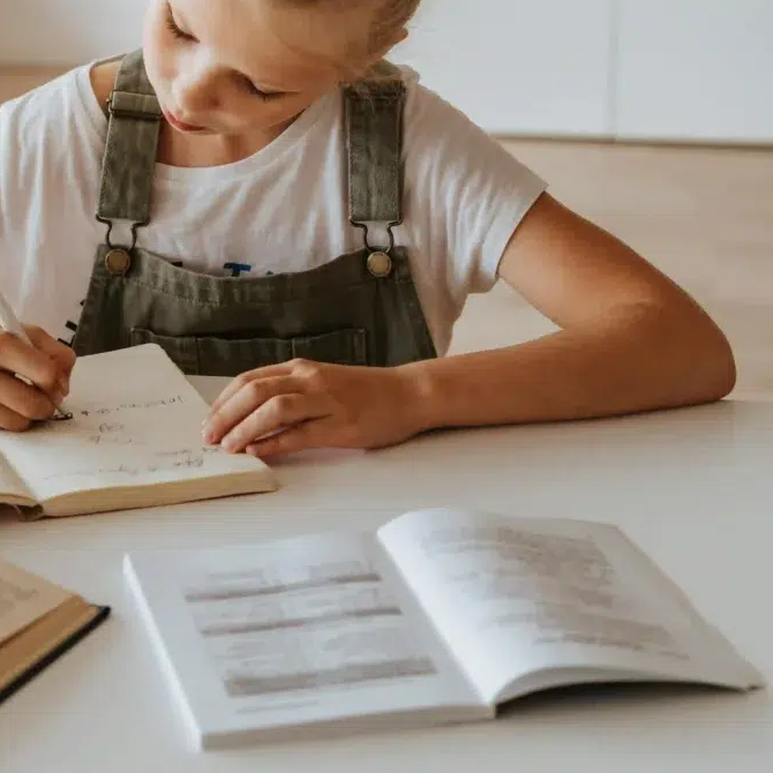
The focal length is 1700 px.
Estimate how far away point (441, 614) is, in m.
0.846
